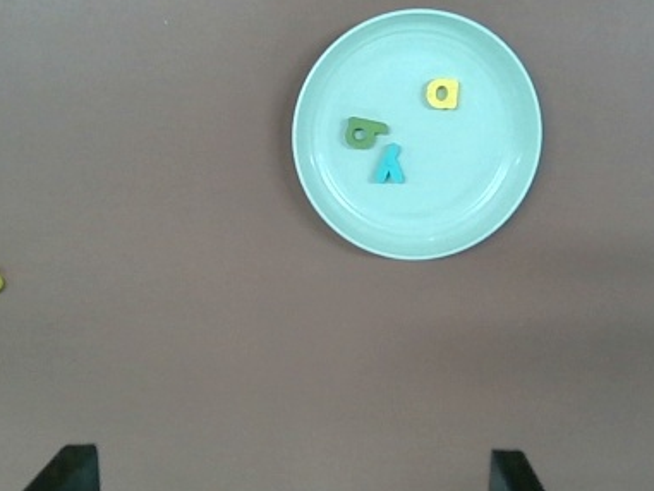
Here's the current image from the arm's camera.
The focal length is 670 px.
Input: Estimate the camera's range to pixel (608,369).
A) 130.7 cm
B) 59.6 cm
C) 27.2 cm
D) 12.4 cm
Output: B) 59.6 cm
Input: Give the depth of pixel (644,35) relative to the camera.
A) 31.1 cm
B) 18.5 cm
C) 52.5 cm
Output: C) 52.5 cm
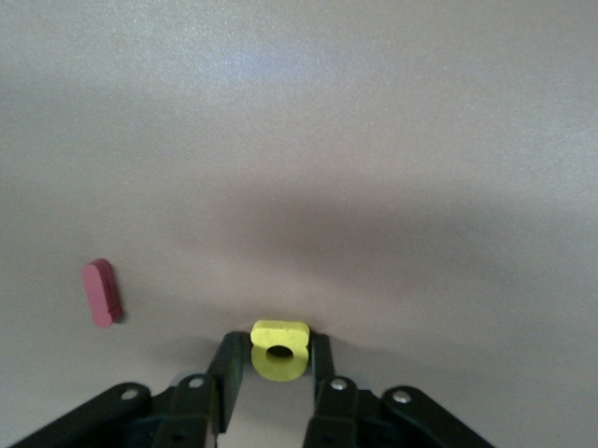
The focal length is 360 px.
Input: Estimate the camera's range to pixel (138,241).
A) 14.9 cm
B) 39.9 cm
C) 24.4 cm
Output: A) 14.9 cm
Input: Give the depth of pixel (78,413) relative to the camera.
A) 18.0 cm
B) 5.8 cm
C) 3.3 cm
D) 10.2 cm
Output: D) 10.2 cm
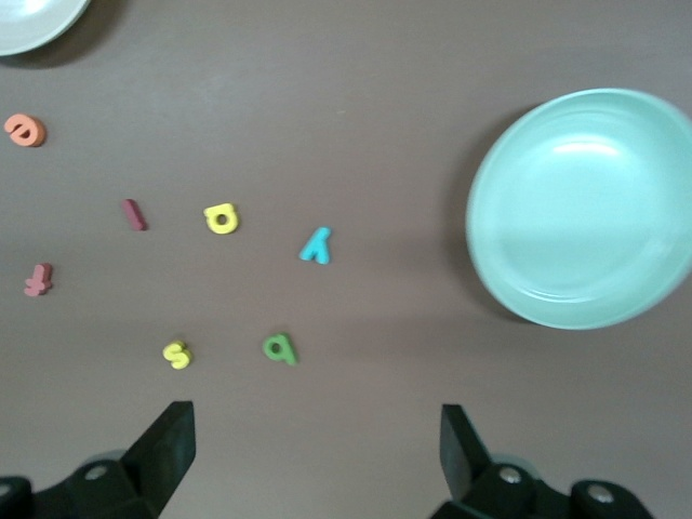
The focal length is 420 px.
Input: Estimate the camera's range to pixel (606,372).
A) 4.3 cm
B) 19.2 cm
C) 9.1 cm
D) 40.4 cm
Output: D) 40.4 cm
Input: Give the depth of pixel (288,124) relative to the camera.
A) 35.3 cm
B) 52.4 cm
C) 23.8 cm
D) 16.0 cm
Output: A) 35.3 cm
